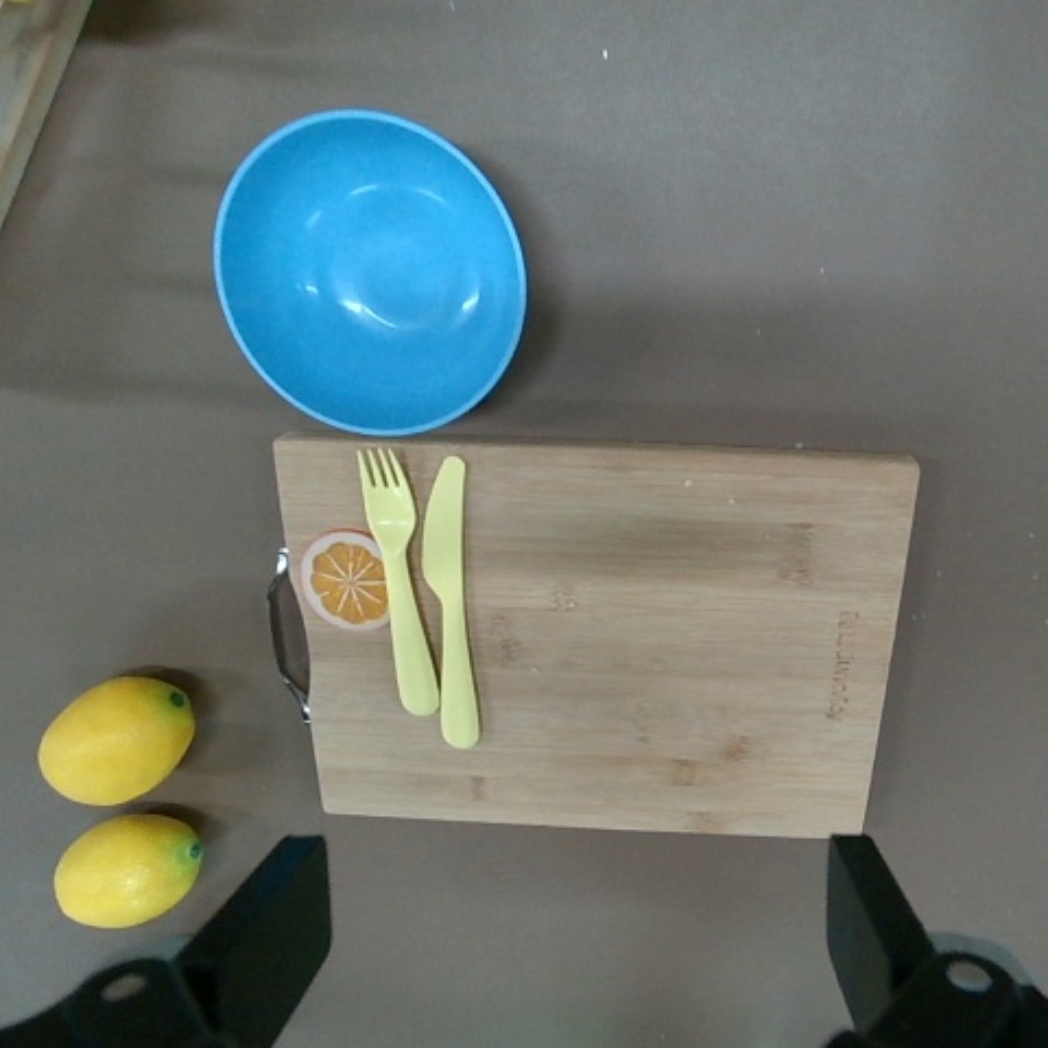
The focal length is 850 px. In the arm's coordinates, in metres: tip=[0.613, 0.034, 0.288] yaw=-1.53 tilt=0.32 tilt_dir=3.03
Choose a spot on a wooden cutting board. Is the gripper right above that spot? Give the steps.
Wooden cutting board: at (682, 612)
Spot straight below the gripper: (639, 428)
Offset right in the image ≈ 0.022 m
Offset up in the image ≈ -0.097 m
Image right, in the arm's axes = (cos(yaw), sin(yaw)) = (cos(-1.53), sin(-1.53)) = (0.041, -0.999)
Image up, in the arm's axes = (-sin(yaw), cos(yaw)) = (0.999, 0.041)
Move = offset right × image right + offset up × image up = 0.022 × (0.041, -0.999) + (-0.097) × (0.999, 0.041) = (-0.096, -0.026) m
Goal = tip + move = (0.613, 0.034) + (-0.096, -0.026) = (0.517, 0.008) m
Length of the move = √((-0.096)² + (-0.026)²) = 0.099 m
Lined up (within 0.02 m)? 0.099 ≥ 0.02, so no
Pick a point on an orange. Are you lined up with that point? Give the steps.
Orange: at (343, 566)
Spot straight below the gripper: (639, 428)
Offset right in the image ≈ -0.157 m
Offset up in the image ≈ -0.068 m
Image right, in the arm's axes = (cos(yaw), sin(yaw)) = (cos(-1.53), sin(-1.53)) = (0.041, -0.999)
Image up, in the arm's axes = (-sin(yaw), cos(yaw)) = (0.999, 0.041)
Move = offset right × image right + offset up × image up = -0.157 × (0.041, -0.999) + (-0.068) × (0.999, 0.041) = (-0.074, 0.154) m
Goal = tip + move = (0.613, 0.034) + (-0.074, 0.154) = (0.539, 0.188) m
Length of the move = √((-0.074)² + 0.154²) = 0.171 m
Lined up (within 0.02 m)? 0.171 ≥ 0.02, so no
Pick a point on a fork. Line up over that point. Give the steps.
Fork: at (391, 511)
Spot straight below the gripper: (639, 428)
Offset right in the image ≈ -0.127 m
Offset up in the image ≈ -0.037 m
Image right, in the arm's axes = (cos(yaw), sin(yaw)) = (cos(-1.53), sin(-1.53)) = (0.041, -0.999)
Image up, in the arm's axes = (-sin(yaw), cos(yaw)) = (0.999, 0.041)
Move = offset right × image right + offset up × image up = -0.127 × (0.041, -0.999) + (-0.037) × (0.999, 0.041) = (-0.042, 0.125) m
Goal = tip + move = (0.613, 0.034) + (-0.042, 0.125) = (0.571, 0.159) m
Length of the move = √((-0.042)² + 0.125²) = 0.132 m
Lined up already (within 0.02 m)? 0.132 ≥ 0.02, so no
